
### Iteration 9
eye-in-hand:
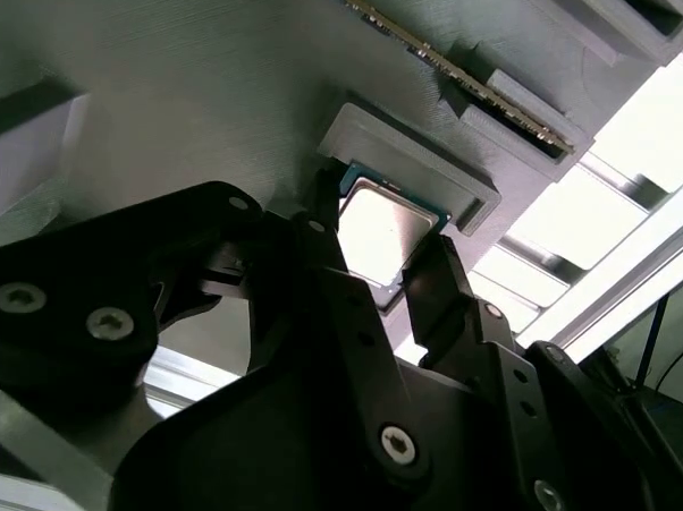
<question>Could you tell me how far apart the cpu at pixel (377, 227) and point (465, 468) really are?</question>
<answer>86 mm</answer>
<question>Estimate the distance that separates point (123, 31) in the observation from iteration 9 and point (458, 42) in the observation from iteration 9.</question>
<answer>95 mm</answer>

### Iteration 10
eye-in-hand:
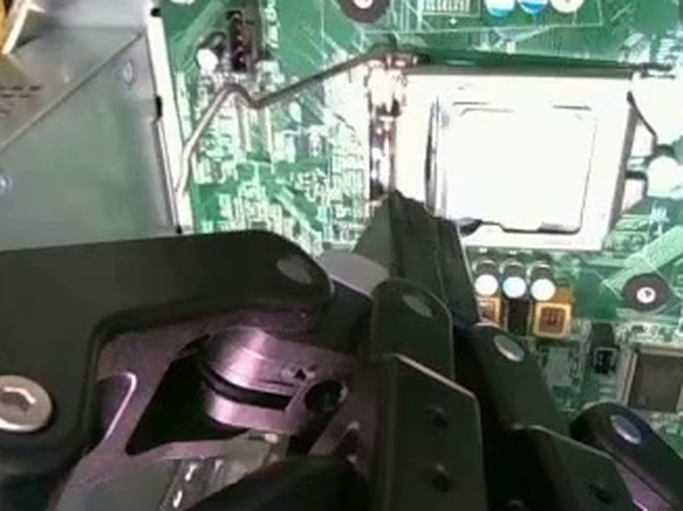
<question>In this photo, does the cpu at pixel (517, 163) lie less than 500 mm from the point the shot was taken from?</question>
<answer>yes</answer>
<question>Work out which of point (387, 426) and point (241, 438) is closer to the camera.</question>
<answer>point (387, 426)</answer>
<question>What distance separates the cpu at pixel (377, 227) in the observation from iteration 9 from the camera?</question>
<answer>145 mm</answer>
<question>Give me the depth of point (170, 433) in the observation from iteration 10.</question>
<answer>105 mm</answer>
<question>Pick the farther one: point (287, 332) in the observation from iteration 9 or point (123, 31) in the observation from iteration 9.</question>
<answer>point (123, 31) in the observation from iteration 9</answer>
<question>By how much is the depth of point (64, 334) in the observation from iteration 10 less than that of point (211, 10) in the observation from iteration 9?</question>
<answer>42 mm</answer>
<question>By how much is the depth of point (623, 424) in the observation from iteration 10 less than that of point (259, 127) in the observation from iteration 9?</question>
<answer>21 mm</answer>
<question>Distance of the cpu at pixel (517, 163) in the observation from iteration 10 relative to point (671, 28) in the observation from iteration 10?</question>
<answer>45 mm</answer>
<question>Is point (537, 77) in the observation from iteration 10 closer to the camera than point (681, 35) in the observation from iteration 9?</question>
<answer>no</answer>
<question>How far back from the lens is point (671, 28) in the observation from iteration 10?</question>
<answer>184 mm</answer>
